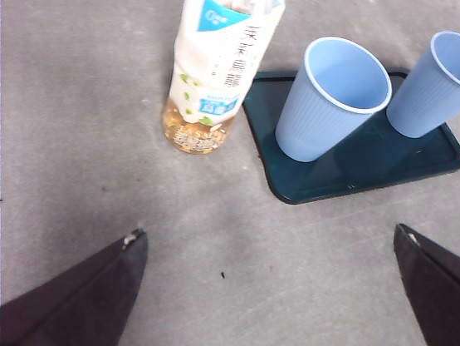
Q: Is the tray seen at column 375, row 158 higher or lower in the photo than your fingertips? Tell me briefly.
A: The tray seen at column 375, row 158 is higher in the photo.
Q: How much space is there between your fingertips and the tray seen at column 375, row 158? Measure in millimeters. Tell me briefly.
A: Around 325 mm to the tray seen at column 375, row 158.
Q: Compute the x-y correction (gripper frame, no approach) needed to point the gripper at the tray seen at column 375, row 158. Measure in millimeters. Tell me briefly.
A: Go 116 mm right and 90 mm down.
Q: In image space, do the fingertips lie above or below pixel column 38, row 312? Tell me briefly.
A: The fingertips appear above pixel column 38, row 312 in the photo.
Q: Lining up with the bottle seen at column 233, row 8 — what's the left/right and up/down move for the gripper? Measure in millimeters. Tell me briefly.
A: Roughly 25 mm left and 69 mm up.
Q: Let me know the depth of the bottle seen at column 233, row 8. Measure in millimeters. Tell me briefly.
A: It's about 238 mm away.
